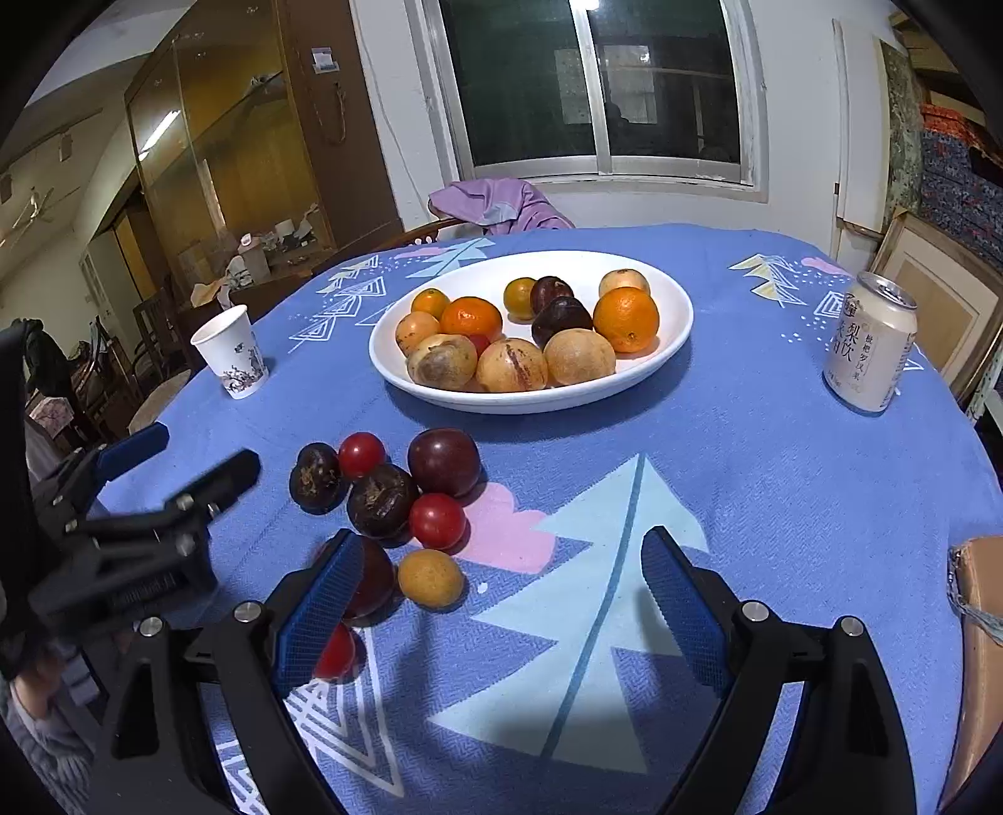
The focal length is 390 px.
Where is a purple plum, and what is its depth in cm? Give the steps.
Pixel: (443, 462)
Endpoints: (406, 454), (481, 469)
Span in the image = √((481 − 406)² + (469 − 454)²) = 76 px
Real span ≈ 4.0 cm
Depth = focal length × real span ÷ span in the image = 390 × 4.0 ÷ 76 = 20.5 cm
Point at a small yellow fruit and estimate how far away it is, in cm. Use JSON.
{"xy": [430, 578], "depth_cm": 15.1}
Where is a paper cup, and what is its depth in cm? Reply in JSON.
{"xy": [231, 350], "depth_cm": 31.1}
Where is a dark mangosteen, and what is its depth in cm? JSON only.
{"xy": [316, 478], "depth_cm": 20.6}
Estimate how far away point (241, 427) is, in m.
0.305
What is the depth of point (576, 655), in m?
0.137
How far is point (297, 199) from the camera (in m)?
1.299
